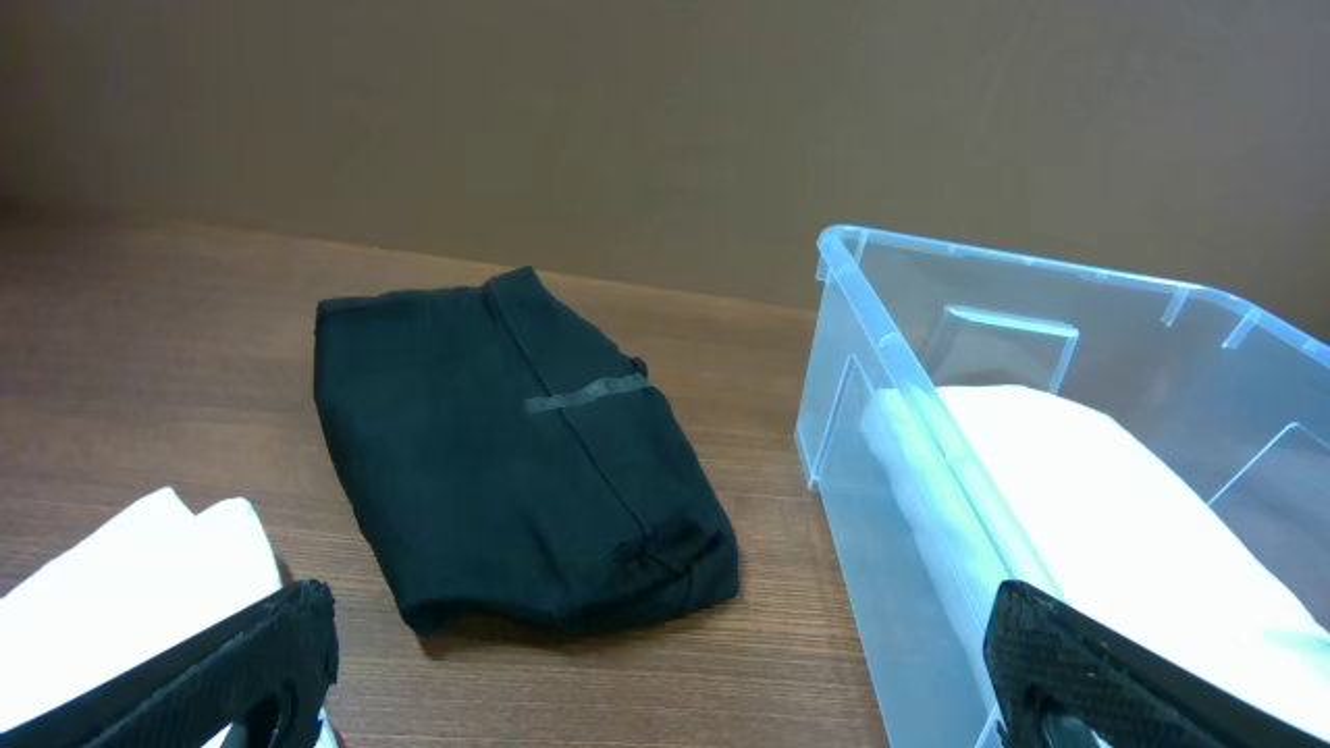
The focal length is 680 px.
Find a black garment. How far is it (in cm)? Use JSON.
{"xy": [543, 516], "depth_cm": 29.4}
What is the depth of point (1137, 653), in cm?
7.0
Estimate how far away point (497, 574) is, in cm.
27.2
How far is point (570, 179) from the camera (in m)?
0.567
